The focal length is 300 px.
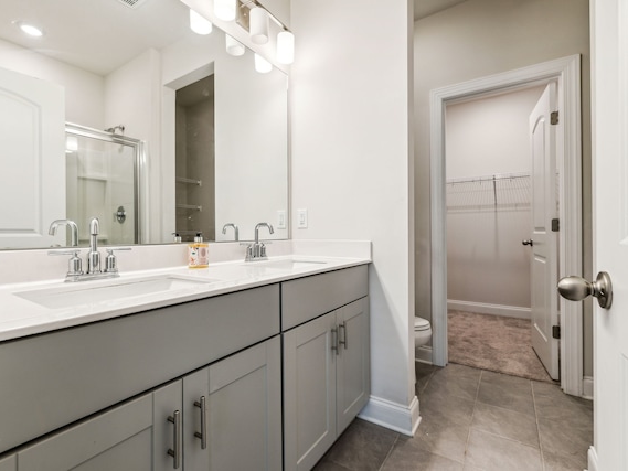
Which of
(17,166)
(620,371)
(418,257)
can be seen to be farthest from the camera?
(418,257)

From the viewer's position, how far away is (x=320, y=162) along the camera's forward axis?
177 cm

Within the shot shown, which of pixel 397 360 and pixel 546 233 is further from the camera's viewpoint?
pixel 546 233

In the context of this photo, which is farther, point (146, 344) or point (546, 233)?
point (546, 233)

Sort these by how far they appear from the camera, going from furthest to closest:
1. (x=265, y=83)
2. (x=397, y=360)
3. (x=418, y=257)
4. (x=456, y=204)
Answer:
(x=456, y=204) → (x=418, y=257) → (x=265, y=83) → (x=397, y=360)

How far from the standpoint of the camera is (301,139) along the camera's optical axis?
72.8 inches

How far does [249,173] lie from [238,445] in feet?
4.26

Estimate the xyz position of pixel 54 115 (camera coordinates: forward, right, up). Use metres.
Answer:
(0.96, -0.84, 0.39)

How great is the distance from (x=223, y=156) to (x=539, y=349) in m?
2.58

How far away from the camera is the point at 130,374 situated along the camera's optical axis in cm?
61

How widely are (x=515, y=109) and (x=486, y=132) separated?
34 cm

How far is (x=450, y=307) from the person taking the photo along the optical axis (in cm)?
373

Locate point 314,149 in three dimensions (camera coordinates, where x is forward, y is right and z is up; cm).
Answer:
(180, 0, 51)

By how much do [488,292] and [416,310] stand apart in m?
1.65

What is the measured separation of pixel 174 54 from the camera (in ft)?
4.29

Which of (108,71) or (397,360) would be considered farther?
(397,360)

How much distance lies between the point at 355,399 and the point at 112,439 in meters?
1.12

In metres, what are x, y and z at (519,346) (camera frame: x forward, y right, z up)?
(2.56, 1.70, -0.92)

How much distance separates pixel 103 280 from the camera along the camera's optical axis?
96 cm

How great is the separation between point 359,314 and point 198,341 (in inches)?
36.2

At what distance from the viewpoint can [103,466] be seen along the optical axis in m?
0.57

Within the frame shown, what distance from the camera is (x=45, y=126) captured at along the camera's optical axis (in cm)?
94

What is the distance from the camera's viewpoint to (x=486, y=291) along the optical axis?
3.53 meters
